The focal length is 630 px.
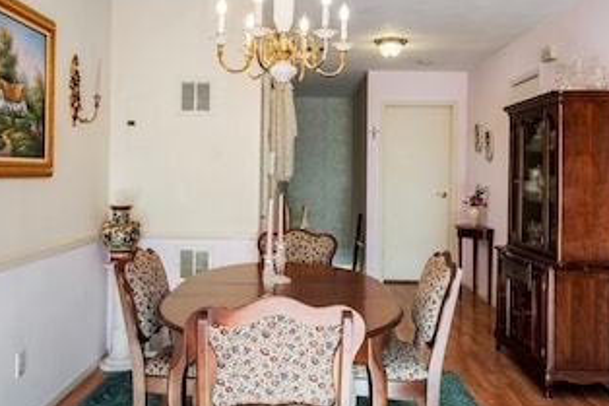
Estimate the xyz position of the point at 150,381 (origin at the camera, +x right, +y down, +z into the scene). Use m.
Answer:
(-0.63, 0.73, 2.59)

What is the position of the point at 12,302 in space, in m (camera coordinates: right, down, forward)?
(-1.33, 0.45, 2.85)

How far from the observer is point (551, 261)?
149 inches

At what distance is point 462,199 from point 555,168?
3277 millimetres

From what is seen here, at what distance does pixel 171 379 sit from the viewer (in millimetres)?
2225

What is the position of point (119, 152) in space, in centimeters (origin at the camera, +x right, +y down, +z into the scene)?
(-126, -35, 424)

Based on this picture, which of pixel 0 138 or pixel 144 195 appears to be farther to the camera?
pixel 144 195

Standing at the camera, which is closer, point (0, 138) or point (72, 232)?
point (0, 138)

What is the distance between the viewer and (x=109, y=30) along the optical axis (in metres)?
4.17

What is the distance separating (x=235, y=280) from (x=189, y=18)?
2.05m

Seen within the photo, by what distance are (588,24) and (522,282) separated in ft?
5.78

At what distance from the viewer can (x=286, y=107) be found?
6233 mm

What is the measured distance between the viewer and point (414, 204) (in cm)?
725

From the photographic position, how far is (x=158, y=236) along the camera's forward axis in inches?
167

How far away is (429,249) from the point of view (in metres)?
7.31

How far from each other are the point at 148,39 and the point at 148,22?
12cm

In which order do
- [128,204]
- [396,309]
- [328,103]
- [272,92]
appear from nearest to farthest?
[396,309] < [128,204] < [272,92] < [328,103]

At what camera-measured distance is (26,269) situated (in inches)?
117

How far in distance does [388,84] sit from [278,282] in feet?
15.2

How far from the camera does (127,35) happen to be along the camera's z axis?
4.21 meters

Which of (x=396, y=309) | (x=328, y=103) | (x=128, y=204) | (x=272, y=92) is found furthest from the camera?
(x=328, y=103)

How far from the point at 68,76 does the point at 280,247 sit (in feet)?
5.34

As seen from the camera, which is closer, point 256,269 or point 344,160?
point 256,269
